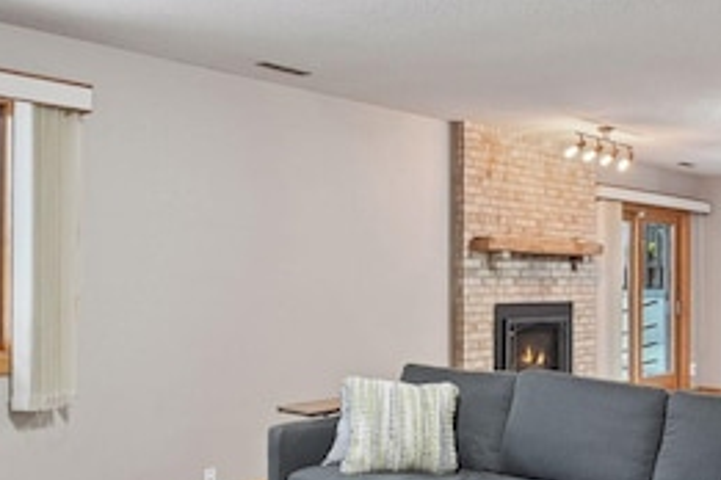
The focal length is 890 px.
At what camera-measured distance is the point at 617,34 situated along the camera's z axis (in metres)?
4.13

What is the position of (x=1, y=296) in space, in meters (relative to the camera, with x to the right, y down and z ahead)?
(-1.68, 0.28, 4.38)

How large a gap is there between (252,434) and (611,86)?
9.54 feet

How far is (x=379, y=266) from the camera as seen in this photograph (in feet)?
19.4

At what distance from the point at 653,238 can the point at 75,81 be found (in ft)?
20.8

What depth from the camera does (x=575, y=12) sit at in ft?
12.6

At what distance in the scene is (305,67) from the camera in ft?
16.3

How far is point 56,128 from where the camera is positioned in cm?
438

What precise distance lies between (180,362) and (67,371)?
2.23ft

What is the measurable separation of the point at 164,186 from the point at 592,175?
3.96m

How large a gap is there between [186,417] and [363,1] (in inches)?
95.7

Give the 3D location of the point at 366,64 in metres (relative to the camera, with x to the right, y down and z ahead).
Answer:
(0.04, -0.93, 4.87)

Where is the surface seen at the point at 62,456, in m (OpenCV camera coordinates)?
(-1.43, 1.06, 4.41)

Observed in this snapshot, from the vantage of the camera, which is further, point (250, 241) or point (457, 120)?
point (457, 120)

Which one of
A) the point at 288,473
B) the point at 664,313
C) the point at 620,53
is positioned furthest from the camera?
the point at 664,313

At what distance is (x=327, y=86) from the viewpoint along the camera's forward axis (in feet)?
17.8

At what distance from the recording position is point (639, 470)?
3.13 meters

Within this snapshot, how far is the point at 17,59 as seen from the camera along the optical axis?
4346mm

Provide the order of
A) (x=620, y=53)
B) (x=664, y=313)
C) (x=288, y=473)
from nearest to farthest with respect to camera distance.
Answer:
1. (x=288, y=473)
2. (x=620, y=53)
3. (x=664, y=313)

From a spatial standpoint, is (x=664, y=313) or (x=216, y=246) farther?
(x=664, y=313)

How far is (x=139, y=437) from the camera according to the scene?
15.4ft

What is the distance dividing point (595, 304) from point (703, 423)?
4.64 metres

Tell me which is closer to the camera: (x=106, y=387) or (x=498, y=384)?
(x=498, y=384)
